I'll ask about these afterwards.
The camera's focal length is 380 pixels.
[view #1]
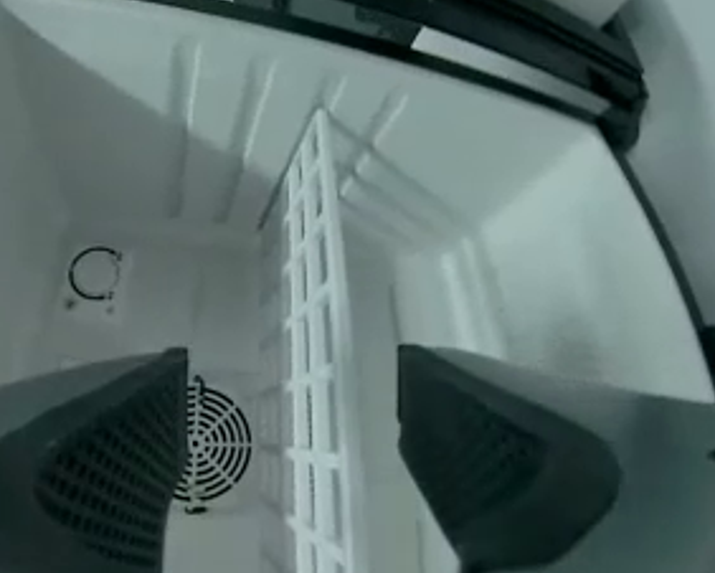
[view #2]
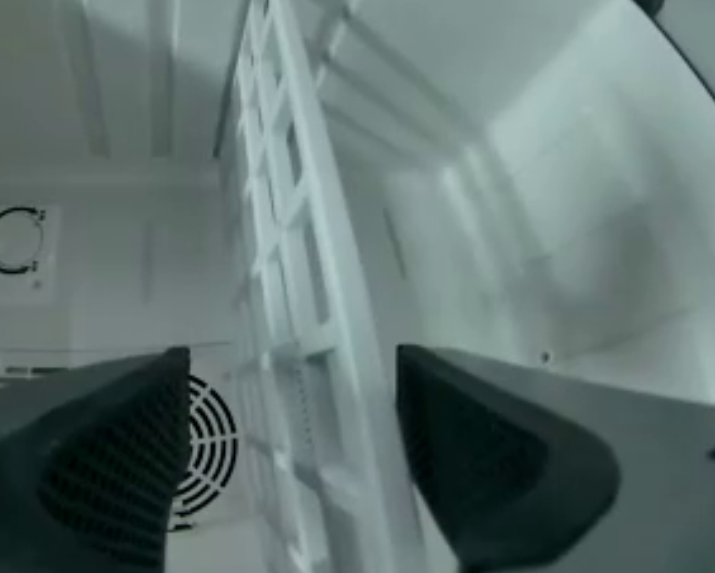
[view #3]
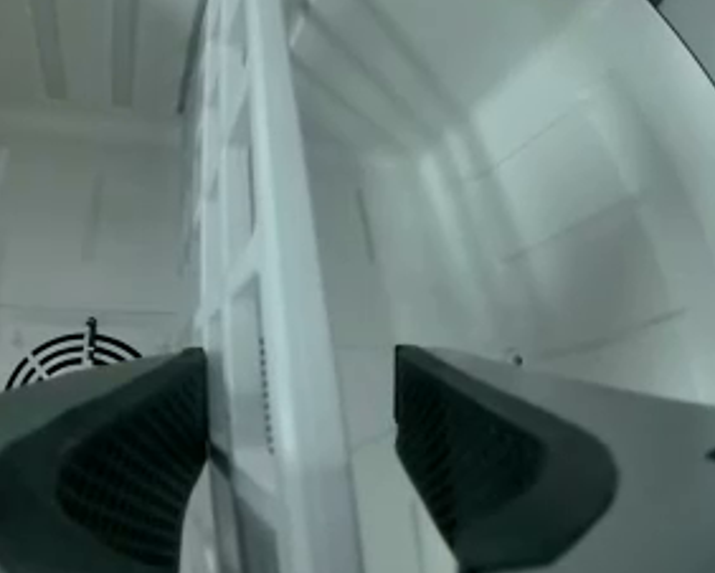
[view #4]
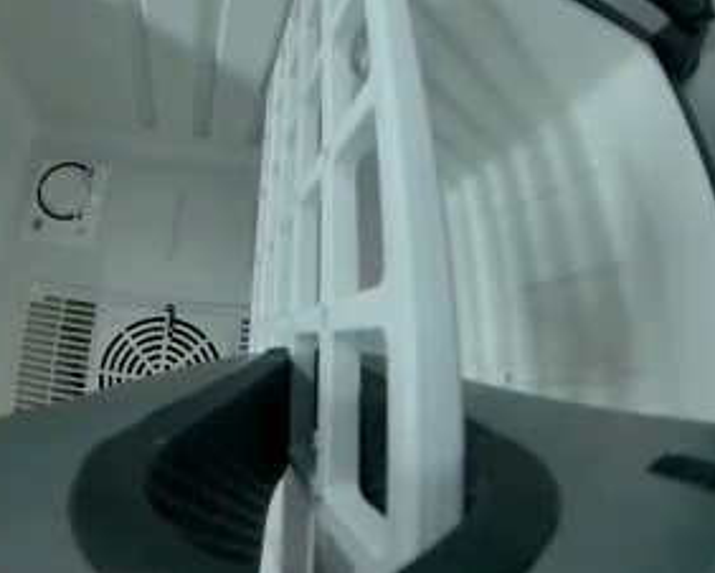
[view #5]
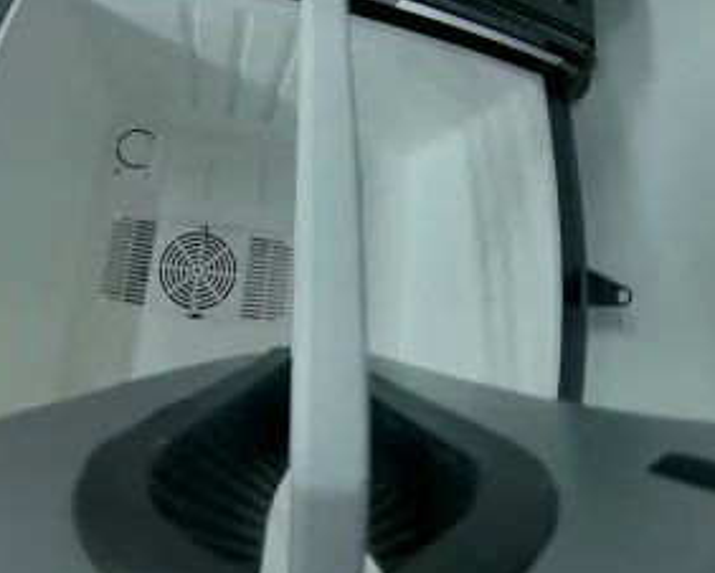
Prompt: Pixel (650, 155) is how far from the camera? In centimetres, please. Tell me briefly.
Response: Pixel (650, 155) lies at roughly 25.1cm from the camera.

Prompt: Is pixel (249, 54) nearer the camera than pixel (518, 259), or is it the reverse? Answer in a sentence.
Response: Comparing how far pixel (249, 54) and pixel (518, 259) are from the camera, the nearer is pixel (249, 54).

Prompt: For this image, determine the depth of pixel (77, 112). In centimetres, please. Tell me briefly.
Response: Pixel (77, 112) sits 25.9cm from the camera.

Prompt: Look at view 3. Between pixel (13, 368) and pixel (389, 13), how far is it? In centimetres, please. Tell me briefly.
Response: Taking depth into account, pixel (389, 13) and pixel (13, 368) are 25.1cm apart.

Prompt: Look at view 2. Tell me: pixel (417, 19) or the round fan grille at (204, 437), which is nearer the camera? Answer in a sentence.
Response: Looking at pixel (417, 19) and the round fan grille at (204, 437), what sits nearer the lens is pixel (417, 19).

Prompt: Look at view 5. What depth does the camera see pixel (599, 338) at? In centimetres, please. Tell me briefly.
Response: From the lens, pixel (599, 338) is about 30.2cm away.

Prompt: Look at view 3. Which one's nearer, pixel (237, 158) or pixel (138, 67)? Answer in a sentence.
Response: Between pixel (237, 158) and pixel (138, 67), the lens is nearest to pixel (237, 158).

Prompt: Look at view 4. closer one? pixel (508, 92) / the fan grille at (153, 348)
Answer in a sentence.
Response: Pixel (508, 92) and the fan grille at (153, 348) differ in depth, and the closer of them is pixel (508, 92).

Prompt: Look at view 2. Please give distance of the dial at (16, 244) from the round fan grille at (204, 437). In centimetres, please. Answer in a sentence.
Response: The estimated distance from the round fan grille at (204, 437) to the dial at (16, 244) is 16.2cm.

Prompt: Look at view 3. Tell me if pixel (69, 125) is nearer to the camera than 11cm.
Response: No

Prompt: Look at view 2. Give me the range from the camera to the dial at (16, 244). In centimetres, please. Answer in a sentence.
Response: In camera coordinates, the dial at (16, 244) has a depth of 18.3cm.

